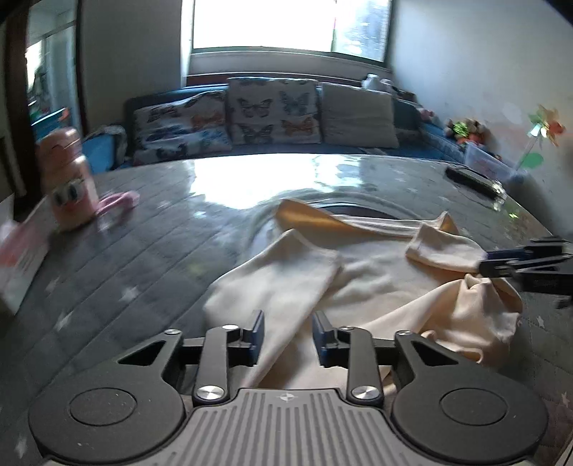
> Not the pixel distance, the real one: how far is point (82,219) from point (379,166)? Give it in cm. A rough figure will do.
60 cm.
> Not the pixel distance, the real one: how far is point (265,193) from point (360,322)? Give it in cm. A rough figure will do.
27 cm.
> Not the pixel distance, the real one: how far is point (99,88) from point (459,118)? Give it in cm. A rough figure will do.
277 cm.
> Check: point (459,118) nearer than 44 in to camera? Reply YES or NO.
NO.
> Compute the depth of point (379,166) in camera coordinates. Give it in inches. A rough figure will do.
23 in.
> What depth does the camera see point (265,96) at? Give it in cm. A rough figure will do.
152 cm.
